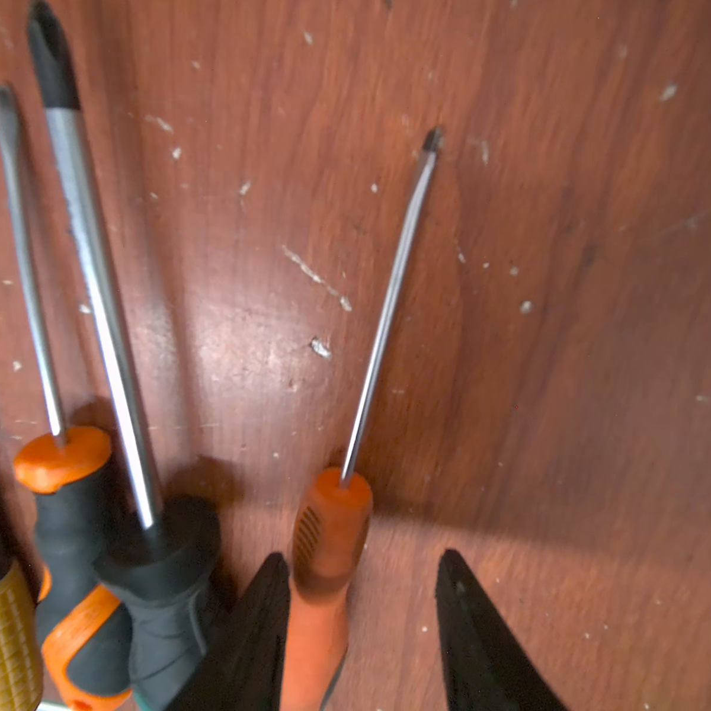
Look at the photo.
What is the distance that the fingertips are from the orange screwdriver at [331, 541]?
~0.6 in

